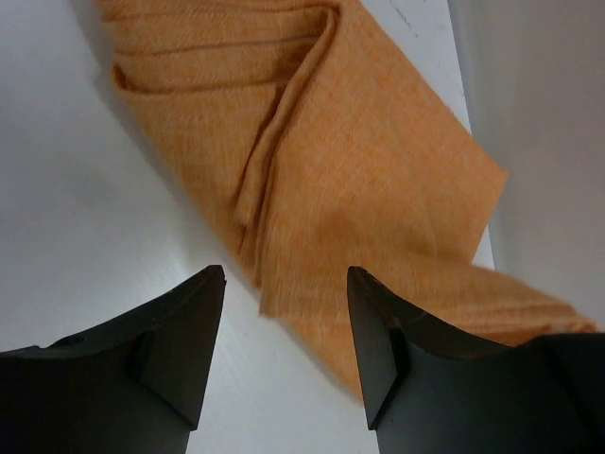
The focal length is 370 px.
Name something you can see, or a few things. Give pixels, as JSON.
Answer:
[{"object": "cloth", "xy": [369, 161]}]

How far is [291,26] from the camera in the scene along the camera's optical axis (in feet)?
0.71

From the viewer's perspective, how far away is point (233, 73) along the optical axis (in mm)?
193

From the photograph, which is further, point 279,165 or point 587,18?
point 587,18

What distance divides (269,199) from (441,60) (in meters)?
0.24

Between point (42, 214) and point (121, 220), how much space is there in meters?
0.03

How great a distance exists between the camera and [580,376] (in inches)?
1.27

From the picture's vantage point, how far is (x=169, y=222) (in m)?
0.20

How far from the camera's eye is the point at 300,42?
0.724 ft

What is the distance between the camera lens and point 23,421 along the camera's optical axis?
0.153 ft

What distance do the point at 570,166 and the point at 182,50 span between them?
0.38 metres

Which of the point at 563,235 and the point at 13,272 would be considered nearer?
the point at 13,272

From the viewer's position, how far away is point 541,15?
12.63 inches

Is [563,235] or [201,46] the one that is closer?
[201,46]

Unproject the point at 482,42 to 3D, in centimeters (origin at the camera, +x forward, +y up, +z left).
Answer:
(36.1, 18.7, -17.5)

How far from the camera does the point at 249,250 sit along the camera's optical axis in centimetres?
20.1

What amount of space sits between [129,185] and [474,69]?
34.2 centimetres

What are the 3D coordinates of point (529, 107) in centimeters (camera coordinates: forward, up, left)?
(36.4, 12.4, -22.4)
